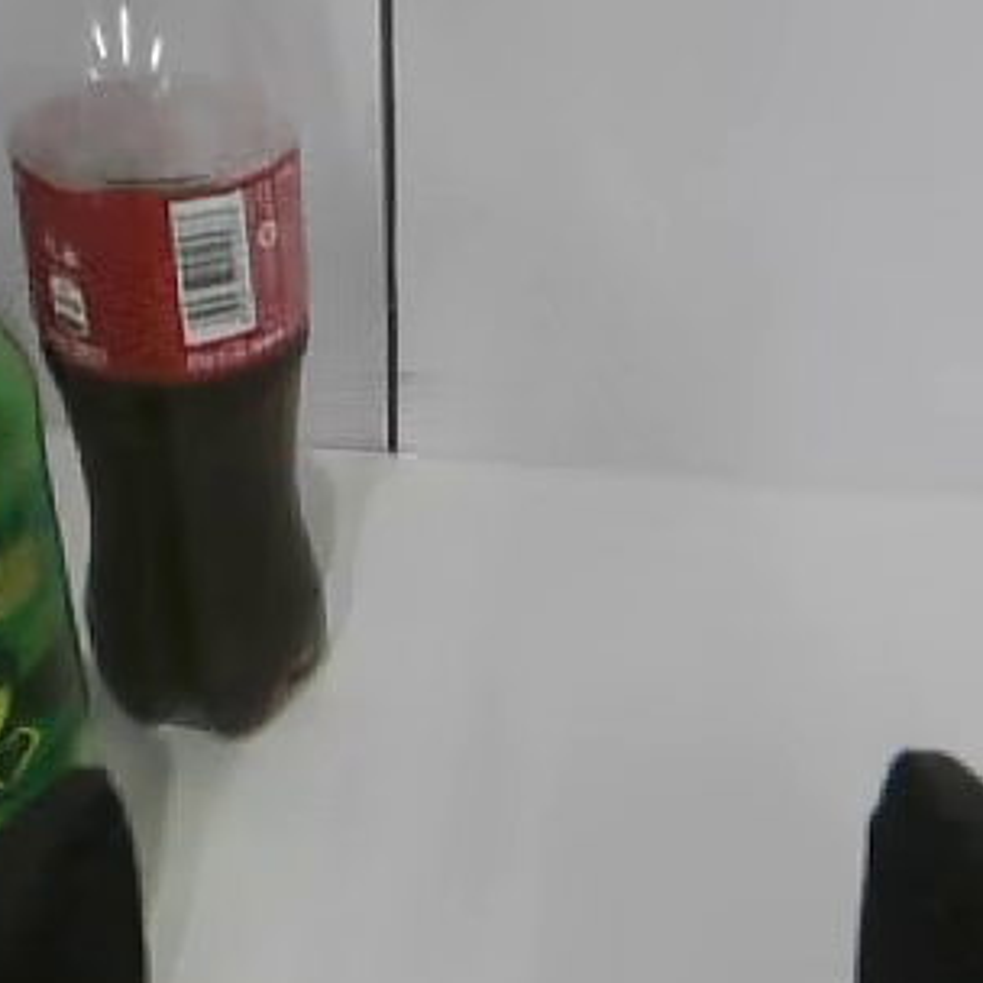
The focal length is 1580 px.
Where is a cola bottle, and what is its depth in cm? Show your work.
Location: (156, 169)
Endpoints: (34, 296), (308, 273)
Span in the image = √((308 − 34)² + (296 − 273)²) = 275 px
Real span ≈ 6.0 cm
Depth = focal length × real span / span in the image = 1580 × 6.0 / 275 = 34.5 cm
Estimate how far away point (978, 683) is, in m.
0.428
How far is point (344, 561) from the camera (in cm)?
47.3
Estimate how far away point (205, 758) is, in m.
0.399
